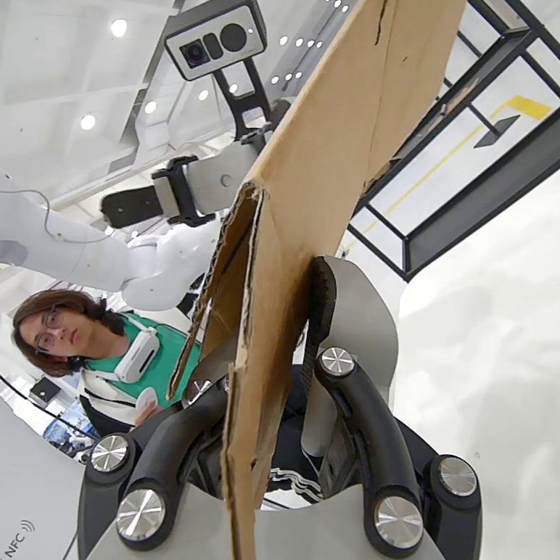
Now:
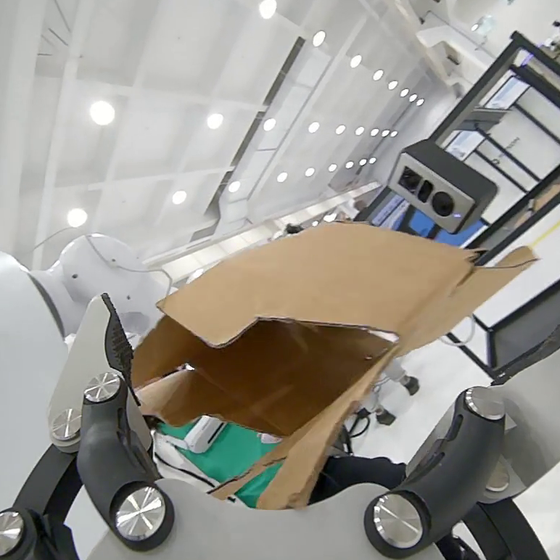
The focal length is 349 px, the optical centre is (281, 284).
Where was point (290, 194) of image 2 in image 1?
[214, 115]
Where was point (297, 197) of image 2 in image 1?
[222, 118]
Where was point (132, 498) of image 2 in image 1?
on the gripper
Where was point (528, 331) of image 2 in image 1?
[440, 235]
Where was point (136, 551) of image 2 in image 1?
on the gripper
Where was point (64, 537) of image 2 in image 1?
on the gripper
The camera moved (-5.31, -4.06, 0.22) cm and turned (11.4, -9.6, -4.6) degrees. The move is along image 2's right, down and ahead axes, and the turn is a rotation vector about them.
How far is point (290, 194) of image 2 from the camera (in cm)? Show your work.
In image 1: (214, 115)
Lens distortion: small
With the camera's turn undone = (214, 115) rotated by (-11.4, 9.6, 4.6) degrees = (286, 194)
Parallax in x = 286 - 290 = -4 px, too small to triangulate
Estimated depth ~ 594.2 cm
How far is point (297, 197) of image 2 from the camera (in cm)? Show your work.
In image 1: (222, 118)
Lens distortion: small
With the camera's turn undone = (222, 118) rotated by (-11.4, 9.6, 4.6) degrees = (293, 197)
Parallax in x = 293 - 297 = -4 px, too small to triangulate
Estimated depth ~ 606.0 cm
